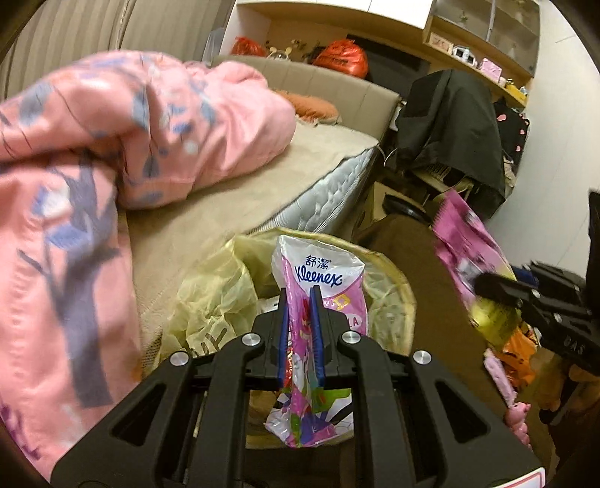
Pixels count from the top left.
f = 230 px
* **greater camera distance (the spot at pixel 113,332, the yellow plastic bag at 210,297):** The yellow plastic bag at 210,297
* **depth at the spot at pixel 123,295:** 11.3 cm
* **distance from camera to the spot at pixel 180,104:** 20.4 cm
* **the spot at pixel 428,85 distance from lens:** 85.1 cm
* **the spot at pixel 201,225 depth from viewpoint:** 24.5 cm
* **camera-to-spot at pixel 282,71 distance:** 124.1 cm
